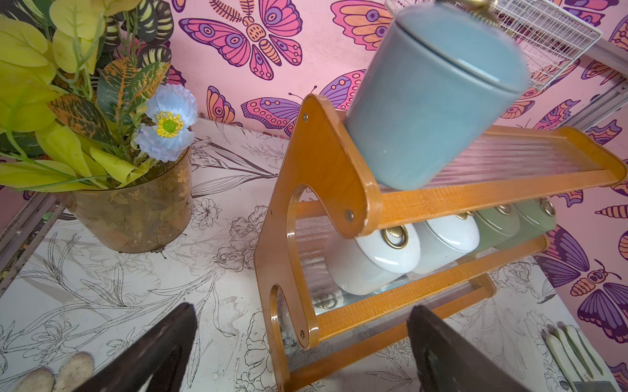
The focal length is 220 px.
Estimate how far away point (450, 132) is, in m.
0.113
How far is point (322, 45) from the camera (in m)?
0.466
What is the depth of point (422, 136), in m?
0.117
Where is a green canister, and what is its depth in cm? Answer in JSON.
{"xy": [535, 211], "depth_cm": 30.9}
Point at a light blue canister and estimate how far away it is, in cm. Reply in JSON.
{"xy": [448, 74], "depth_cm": 9.7}
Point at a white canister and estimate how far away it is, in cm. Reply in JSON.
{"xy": [365, 262], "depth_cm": 19.7}
